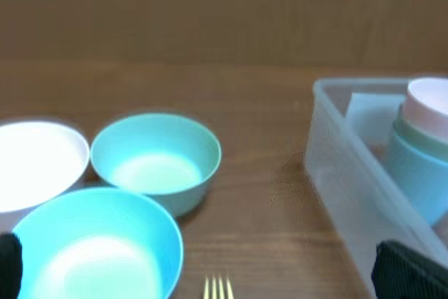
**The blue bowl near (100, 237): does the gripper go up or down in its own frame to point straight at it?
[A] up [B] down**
B

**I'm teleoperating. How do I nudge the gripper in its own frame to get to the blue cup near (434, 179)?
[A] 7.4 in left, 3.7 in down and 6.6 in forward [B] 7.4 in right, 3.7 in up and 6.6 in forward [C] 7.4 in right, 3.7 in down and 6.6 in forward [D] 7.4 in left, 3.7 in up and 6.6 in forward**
C

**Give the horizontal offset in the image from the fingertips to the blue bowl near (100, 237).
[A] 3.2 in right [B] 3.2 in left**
B

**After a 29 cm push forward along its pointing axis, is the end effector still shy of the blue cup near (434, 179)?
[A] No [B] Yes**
A

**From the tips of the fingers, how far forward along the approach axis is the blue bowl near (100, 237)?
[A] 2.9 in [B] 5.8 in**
B

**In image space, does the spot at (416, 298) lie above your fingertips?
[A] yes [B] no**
B

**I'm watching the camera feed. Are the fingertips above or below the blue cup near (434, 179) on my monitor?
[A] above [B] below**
B

